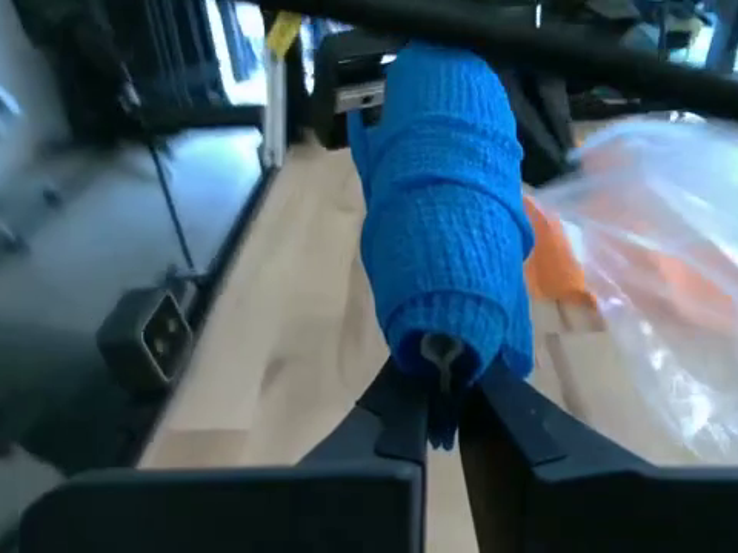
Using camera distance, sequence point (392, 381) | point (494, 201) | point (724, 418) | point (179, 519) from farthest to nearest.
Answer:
point (724, 418), point (494, 201), point (392, 381), point (179, 519)

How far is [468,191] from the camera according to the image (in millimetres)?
105

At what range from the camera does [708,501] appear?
34 millimetres

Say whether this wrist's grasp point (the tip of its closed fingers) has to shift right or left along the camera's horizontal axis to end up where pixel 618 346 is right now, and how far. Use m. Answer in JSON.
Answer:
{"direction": "right", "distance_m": 0.141}

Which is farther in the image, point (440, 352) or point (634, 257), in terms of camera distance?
point (634, 257)

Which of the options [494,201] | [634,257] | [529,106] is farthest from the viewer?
[634,257]

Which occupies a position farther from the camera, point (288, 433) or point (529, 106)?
point (288, 433)

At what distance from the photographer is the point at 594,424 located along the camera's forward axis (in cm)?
26.0

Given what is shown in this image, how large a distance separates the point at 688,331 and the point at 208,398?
30.4cm

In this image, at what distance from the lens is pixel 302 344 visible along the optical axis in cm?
32.9

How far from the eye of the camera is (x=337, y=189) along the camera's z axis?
51.0cm

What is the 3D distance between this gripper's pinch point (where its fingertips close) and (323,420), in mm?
185

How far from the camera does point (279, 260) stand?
16.25 inches

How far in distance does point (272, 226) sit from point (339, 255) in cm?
8.4

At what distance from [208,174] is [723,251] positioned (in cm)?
50.5

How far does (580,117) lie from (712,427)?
0.478 metres

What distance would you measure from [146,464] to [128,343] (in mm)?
64

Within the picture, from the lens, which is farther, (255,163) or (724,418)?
(255,163)

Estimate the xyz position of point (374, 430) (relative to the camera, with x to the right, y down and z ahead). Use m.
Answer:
(0.001, 0.021, 0.067)

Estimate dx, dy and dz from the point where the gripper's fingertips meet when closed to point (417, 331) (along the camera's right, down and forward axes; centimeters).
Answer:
(-0.8, -0.9, -1.6)

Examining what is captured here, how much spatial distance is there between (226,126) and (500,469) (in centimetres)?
67.7

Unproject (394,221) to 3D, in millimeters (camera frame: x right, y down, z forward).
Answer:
(6, -12, 107)

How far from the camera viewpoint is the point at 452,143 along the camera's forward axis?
10.8cm

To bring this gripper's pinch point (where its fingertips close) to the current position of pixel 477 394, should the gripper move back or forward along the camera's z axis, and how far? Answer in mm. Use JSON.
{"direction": "back", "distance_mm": 28}

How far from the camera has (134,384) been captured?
0.286 meters

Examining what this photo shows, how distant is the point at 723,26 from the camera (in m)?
2.383

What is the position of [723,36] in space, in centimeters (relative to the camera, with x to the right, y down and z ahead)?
(178.5, -121.4, 238.8)
